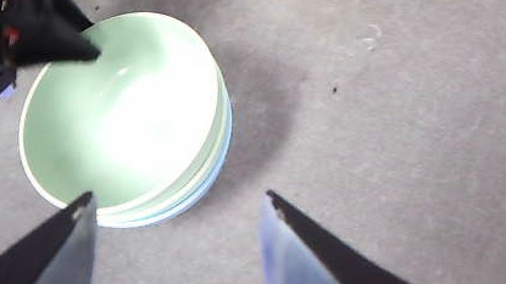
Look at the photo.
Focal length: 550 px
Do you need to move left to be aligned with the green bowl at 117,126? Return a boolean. true
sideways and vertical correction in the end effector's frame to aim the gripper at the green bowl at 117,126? 45 mm left, then 90 mm down
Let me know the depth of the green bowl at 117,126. about 399 mm
